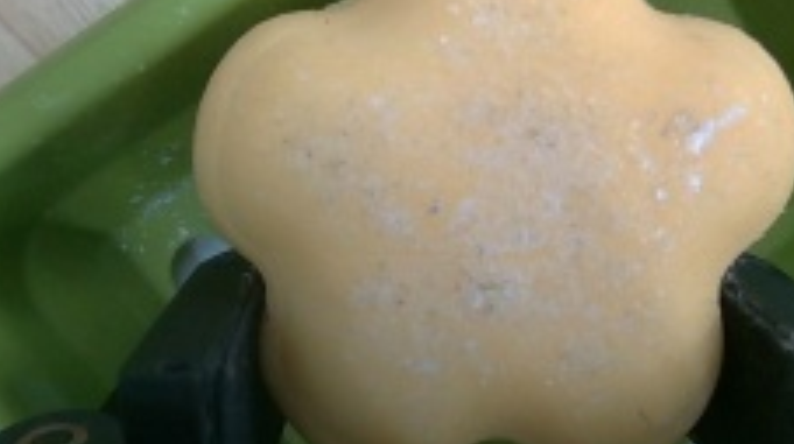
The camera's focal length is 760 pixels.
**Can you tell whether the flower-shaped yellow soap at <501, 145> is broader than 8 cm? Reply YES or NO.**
NO

